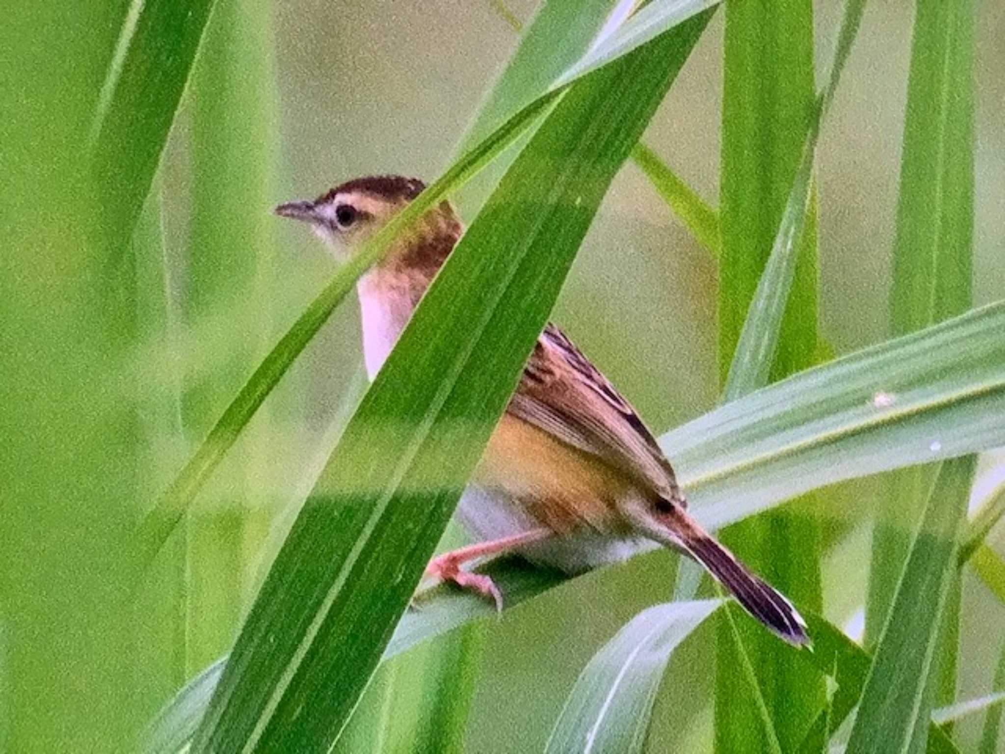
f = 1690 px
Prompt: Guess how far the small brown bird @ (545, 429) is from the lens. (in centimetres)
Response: 26.4 centimetres.

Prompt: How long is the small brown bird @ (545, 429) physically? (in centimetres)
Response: 10.0 centimetres.

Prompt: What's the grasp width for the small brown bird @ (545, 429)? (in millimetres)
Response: 39 millimetres.

